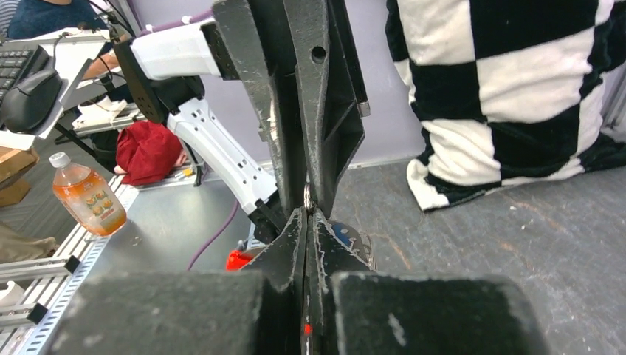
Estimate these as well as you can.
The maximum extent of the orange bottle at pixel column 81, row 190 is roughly 0.200 metres.
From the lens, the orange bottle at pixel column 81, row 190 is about 0.643 metres away.
